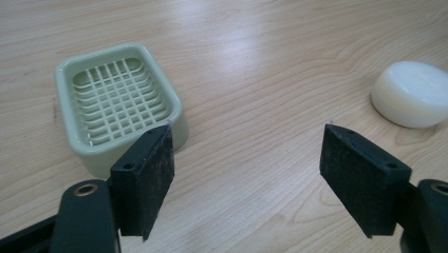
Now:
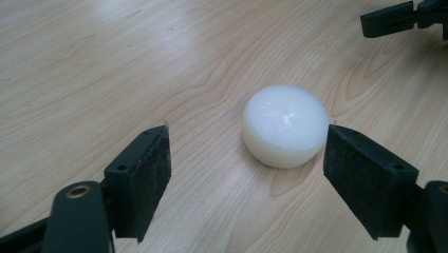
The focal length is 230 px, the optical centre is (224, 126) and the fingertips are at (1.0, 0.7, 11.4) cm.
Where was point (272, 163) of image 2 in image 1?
[398, 121]
